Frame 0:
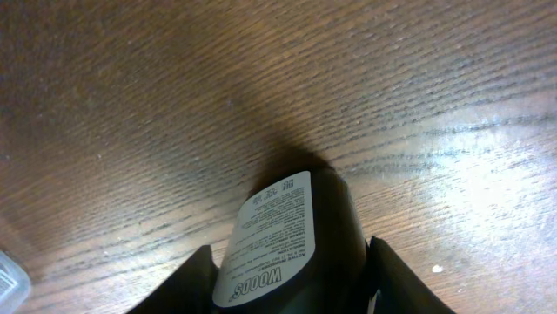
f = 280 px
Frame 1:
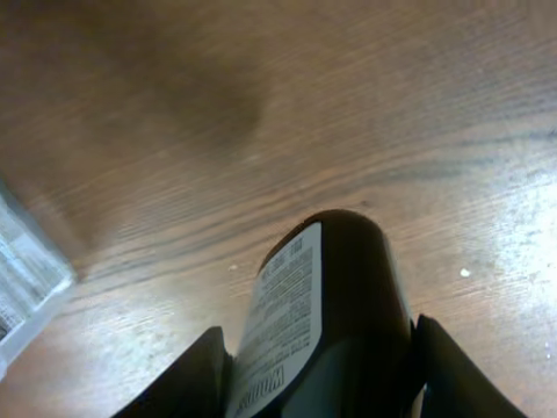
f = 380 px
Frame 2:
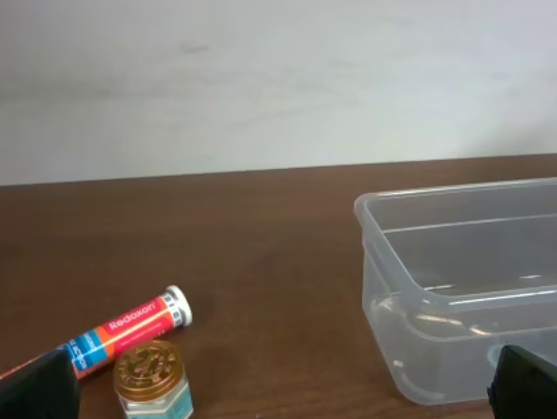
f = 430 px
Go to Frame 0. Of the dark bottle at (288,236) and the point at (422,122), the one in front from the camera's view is the dark bottle at (288,236).
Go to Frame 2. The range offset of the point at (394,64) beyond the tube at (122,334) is 10.5 inches.
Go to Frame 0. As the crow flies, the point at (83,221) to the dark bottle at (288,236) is 4.9 inches.
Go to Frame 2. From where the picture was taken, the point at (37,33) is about 20.5 inches away.
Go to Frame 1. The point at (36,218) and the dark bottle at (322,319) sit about 8.3 inches from each other.
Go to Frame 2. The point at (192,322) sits 14.0 inches from the camera.
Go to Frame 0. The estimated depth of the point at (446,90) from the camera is 4.2 inches.
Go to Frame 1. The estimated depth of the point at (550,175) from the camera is 6.9 inches.
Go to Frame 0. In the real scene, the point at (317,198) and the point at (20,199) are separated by 6.2 inches, point to point.
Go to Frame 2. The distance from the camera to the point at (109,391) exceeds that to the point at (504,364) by 8.2 inches.
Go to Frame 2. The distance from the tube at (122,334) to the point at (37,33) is 16.0 inches.
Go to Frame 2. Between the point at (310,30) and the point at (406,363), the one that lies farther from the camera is the point at (310,30).
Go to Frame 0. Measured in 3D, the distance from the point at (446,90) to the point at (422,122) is 0.6 inches.
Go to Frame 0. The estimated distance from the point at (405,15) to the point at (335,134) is 2.0 inches.
